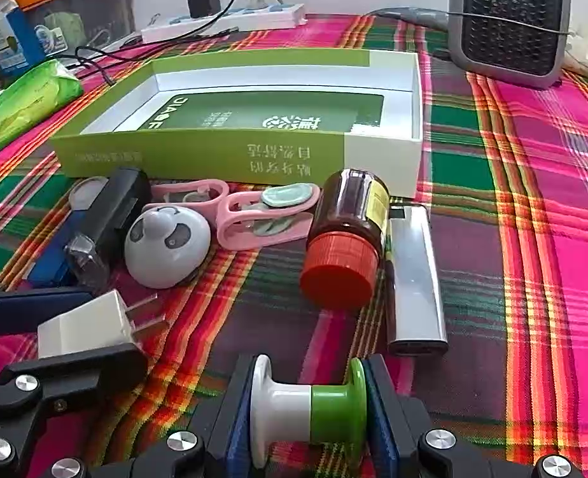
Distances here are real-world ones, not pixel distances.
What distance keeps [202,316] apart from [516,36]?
0.351 metres

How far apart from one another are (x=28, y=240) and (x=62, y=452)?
150mm

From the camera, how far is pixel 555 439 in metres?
0.100

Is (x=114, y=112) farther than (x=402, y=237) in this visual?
Yes

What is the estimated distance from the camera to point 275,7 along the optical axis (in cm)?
51.7

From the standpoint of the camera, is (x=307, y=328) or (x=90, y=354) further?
(x=307, y=328)

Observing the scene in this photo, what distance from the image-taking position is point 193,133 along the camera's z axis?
202 mm

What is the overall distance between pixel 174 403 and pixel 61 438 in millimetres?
51

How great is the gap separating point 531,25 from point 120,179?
0.356 m

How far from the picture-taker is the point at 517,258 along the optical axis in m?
0.163

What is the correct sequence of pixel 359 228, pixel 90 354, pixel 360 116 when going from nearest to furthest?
pixel 90 354 → pixel 359 228 → pixel 360 116

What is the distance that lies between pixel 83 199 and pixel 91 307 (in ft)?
0.288

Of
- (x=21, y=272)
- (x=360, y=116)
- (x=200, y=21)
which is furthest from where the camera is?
(x=200, y=21)

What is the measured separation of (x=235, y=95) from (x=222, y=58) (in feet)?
0.131

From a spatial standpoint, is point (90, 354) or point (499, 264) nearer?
point (90, 354)

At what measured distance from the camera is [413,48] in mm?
404

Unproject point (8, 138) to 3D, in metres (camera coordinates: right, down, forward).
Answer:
(-0.311, -0.116, 0.335)

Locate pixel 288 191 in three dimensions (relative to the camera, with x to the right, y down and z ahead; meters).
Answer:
(-0.002, -0.021, 0.177)

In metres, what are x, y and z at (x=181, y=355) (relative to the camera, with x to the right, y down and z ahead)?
(-0.044, 0.045, 0.144)

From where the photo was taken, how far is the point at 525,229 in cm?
17.6

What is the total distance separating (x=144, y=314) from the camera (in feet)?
0.503

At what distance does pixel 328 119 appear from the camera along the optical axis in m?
0.267

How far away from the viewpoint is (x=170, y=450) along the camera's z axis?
0.238 ft
